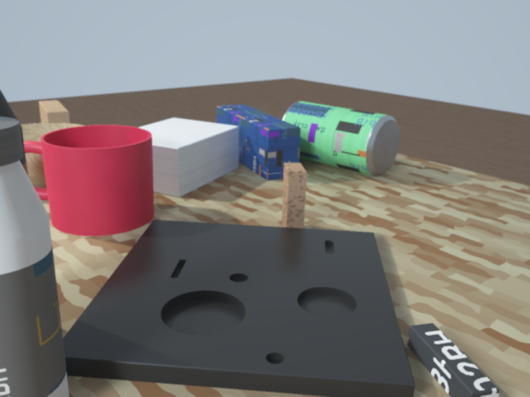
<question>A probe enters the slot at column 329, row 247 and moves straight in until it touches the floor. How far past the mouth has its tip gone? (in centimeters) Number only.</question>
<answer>0.4</answer>
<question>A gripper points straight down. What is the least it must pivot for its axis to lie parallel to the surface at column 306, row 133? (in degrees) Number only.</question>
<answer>10</answer>
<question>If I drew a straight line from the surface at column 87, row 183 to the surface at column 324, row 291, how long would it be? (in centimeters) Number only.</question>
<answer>19.3</answer>
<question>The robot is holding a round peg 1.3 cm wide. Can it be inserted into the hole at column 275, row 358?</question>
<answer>No</answer>
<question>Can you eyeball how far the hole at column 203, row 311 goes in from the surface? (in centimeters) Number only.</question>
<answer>0.6</answer>
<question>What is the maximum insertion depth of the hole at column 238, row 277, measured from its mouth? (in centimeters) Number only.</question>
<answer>0.4</answer>
